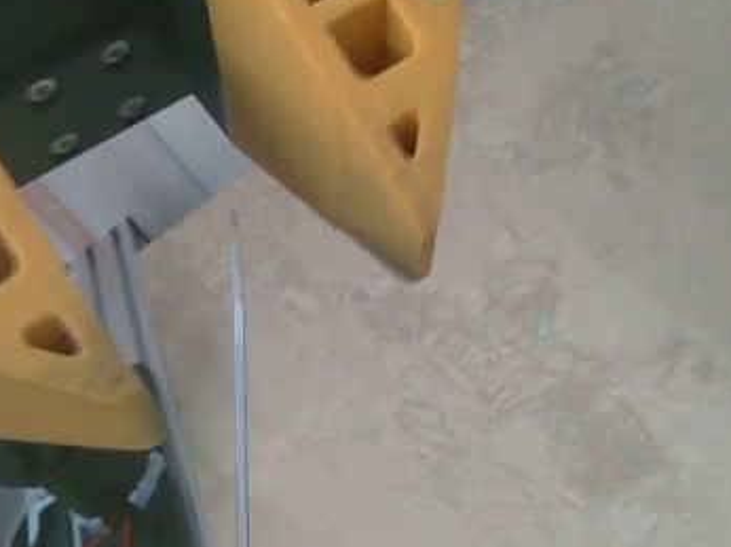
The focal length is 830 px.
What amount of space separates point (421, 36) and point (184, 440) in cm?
44.4

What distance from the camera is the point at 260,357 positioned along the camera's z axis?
0.535 m

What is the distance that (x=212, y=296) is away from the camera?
608 millimetres

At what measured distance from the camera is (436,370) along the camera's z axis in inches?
18.02

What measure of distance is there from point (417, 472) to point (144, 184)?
44.0cm

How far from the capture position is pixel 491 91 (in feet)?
1.995

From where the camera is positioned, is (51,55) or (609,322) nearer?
(51,55)

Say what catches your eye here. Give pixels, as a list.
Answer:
- card [239,438]

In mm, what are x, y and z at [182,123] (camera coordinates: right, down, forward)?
(-163, -134, 732)

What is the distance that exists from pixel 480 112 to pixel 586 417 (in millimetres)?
269

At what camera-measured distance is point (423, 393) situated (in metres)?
0.450

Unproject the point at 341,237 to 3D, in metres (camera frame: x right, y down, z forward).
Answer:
(-0.018, -0.025, 0.580)

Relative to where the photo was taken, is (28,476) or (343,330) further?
(343,330)

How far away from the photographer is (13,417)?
9.8 centimetres

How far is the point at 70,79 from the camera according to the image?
0.494 feet

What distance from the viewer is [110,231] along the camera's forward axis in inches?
29.94

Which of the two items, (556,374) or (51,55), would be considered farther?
(556,374)

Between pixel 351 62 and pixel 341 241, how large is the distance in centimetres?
45.8
